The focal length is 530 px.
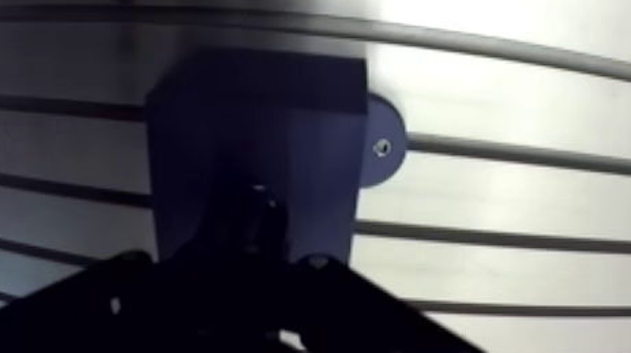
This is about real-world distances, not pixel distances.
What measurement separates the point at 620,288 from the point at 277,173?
0.231 meters

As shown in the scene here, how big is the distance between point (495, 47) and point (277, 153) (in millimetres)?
118

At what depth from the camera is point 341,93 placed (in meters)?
0.183

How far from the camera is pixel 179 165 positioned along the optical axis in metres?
0.177

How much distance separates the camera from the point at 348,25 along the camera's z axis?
224 millimetres

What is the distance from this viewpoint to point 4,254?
0.991 feet

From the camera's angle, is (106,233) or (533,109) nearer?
(533,109)

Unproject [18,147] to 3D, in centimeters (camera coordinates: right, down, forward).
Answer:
(-16.9, -1.5, 26.2)

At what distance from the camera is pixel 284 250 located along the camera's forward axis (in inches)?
6.40

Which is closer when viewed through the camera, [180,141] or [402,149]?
[180,141]

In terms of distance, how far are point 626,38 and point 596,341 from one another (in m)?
0.199

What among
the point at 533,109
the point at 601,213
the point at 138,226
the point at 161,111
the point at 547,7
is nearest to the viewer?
the point at 161,111

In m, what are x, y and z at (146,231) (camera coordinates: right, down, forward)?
(-0.094, 0.031, 0.280)

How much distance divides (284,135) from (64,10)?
0.147 meters

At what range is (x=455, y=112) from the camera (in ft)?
0.763

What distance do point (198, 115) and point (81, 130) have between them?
0.393ft

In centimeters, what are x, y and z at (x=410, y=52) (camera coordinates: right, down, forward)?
(4.1, -5.4, 22.2)

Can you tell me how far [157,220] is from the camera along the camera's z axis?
0.188 metres

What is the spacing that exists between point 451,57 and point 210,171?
11.7 centimetres

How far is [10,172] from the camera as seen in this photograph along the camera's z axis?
0.887 ft

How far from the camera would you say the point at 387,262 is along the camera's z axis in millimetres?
275

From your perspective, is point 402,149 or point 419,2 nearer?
point 419,2

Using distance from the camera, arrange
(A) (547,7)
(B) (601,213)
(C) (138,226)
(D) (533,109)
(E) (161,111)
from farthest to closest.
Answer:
1. (C) (138,226)
2. (B) (601,213)
3. (D) (533,109)
4. (A) (547,7)
5. (E) (161,111)
